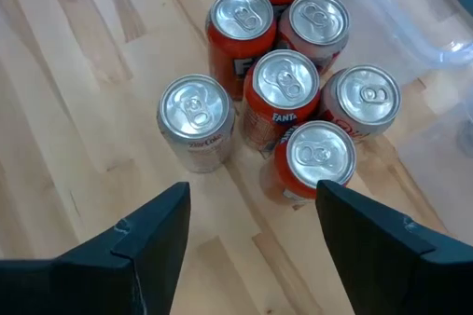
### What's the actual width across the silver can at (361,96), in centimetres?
6.1 centimetres

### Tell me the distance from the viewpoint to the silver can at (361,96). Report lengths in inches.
9.7 inches

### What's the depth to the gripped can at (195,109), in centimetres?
23.8 centimetres

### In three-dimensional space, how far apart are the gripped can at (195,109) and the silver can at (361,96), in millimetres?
135 millimetres

